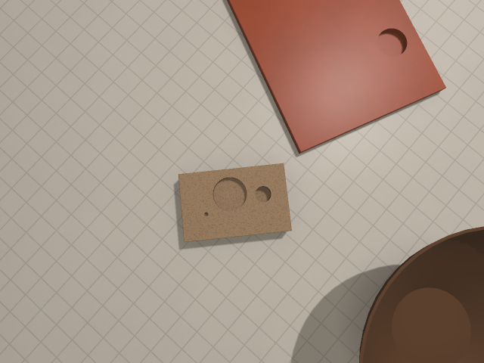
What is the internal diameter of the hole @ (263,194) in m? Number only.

0.016

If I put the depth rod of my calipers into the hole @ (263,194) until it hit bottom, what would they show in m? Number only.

0.009

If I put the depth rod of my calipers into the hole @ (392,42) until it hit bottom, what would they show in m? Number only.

0.006

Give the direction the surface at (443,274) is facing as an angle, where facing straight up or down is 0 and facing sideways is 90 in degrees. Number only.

45

